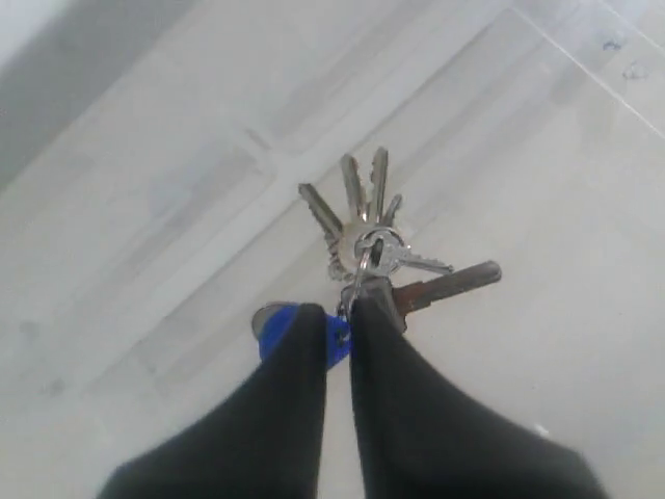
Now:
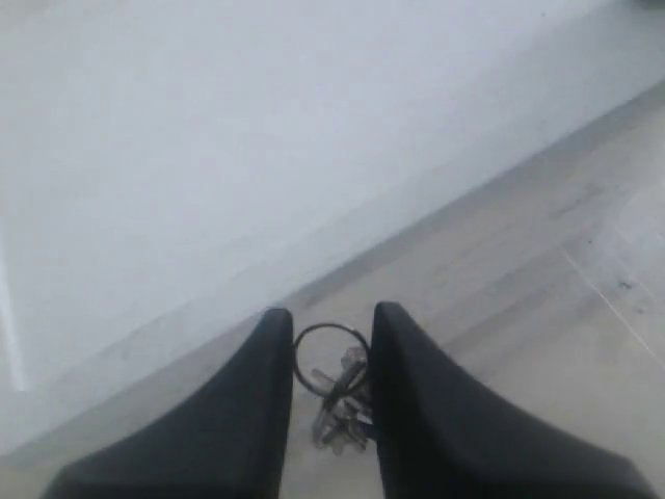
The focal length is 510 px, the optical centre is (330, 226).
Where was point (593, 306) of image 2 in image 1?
[570, 82]
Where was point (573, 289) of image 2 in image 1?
[542, 65]
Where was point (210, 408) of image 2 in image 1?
on the gripper
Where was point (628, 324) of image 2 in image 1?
[617, 97]
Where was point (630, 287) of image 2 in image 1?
[618, 47]
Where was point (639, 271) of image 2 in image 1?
[630, 20]
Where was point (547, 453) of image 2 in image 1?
on the gripper
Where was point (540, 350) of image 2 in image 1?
[504, 157]
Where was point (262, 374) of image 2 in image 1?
on the gripper
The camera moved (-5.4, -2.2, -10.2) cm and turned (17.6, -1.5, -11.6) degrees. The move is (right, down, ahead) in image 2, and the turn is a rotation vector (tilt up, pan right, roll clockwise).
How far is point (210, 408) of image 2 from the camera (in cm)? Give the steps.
Match in image 1: it moves with the camera, so can't triangulate
Depth ≈ 7.7 cm
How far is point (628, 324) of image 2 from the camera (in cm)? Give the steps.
Match in image 1: (617, 97)
Lens distortion: small
Without the rotation = (617, 97) rotated by (-17.6, 1.5, 11.6) degrees = (636, 316)
Parallax in x = 636 - 628 = 8 px, too small to triangulate
Depth ≈ 37.6 cm
